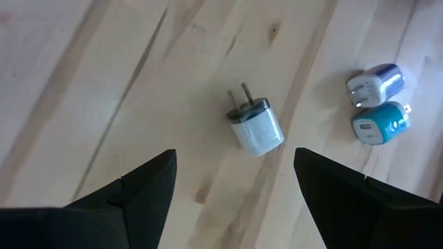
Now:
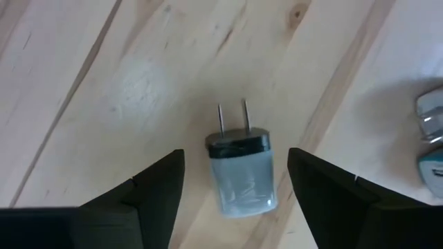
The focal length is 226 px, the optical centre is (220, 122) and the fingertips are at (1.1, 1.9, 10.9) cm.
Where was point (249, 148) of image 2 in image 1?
[260, 109]
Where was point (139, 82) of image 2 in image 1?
[176, 78]
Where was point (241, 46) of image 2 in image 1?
[241, 51]
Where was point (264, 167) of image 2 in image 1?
[269, 117]
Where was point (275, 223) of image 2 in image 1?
[270, 168]
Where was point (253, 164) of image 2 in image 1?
[262, 119]
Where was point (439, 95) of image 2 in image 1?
[359, 78]
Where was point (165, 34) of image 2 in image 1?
[192, 43]
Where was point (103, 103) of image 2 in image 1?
[152, 92]
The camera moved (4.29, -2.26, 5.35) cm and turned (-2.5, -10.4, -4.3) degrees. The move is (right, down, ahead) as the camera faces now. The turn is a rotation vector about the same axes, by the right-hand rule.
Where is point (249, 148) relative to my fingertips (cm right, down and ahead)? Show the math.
Same point in image 1: (260, 109)
Lens distortion: small
With the camera's turn undone = (260, 109) rotated by (2.5, 10.4, 4.3) degrees = (306, 103)
Shift in x = 306 − 249 = 57 px
Pixels from centre = 306 − 220 = 86 px
Depth = (focal length × move right − pixels from centre × move ahead) / shift = (226 × 4.29 − 86 × 5.35) / 57 = (969.54 − 460.1) / 57 = 509.44 / 57 = 8.9 cm
Right of the camera = (x − centre x) × depth / focal length = (249 − 220) × 8.9 / 226 = 1.1 cm
Down from the camera = (y − centre y) × depth / focal length = (148 − 122) × 8.9 / 226 = 1.0 cm
Offset = (right, down, depth) − fingertips = (1.1, 1.0, 8.9) − (1.1, 1.9, 10.9) = (0.0, -0.9, -2.0) cm
Between the fingers? maybe
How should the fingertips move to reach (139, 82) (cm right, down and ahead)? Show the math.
Same point in image 1: (176, 78)
Lens distortion: small
With the camera's turn undone = (176, 78) rotated by (2.5, 10.4, 4.3) degrees = (221, 67)
Shift in x = 221 − 139 = 82 px
Pixels from centre = 221 − 220 = 1 px
Depth = (focal length × move right − pixels from centre × move ahead) / shift = (226 × 4.29 − 1 × 5.35) / 82 = (969.54 − 5.35) / 82 = 964.19 / 82 = 11.8 cm
Right of the camera = (x − centre x) × depth / focal length = (139 − 220) × 11.8 / 226 = -4.2 cm
Down from the camera = (y − centre y) × depth / focal length = (82 − 122) × 11.8 / 226 = -2.1 cm
Offset = (right, down, depth) − fingertips = (-4.2, -2.1, 11.8) − (1.1, 1.9, 10.9) = (-5.3, -4.0, 0.9) cm
Between the fingers? no
